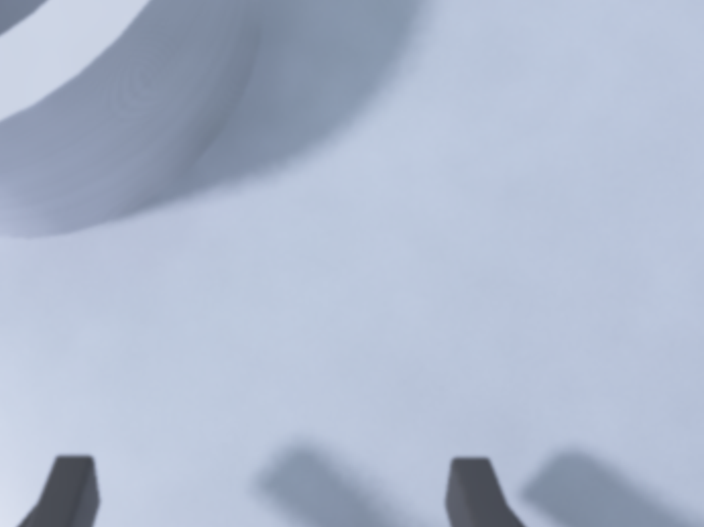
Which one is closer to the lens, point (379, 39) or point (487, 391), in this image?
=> That's point (487, 391).
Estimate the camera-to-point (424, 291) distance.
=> Estimated at 6 in.
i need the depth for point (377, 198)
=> 7 in from the camera.
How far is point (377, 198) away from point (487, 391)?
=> Best guess: 2 in.
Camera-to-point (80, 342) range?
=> The depth is 6 in.
